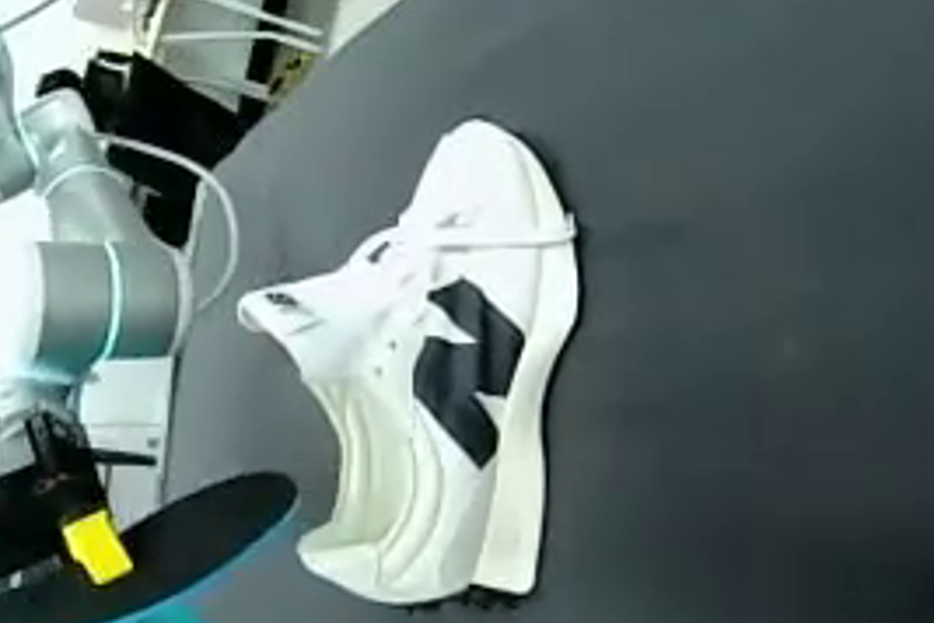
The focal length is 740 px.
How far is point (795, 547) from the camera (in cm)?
27.0
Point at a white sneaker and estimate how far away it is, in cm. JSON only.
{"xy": [425, 344], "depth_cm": 38.4}
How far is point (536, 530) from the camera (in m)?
0.398
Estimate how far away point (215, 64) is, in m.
3.508
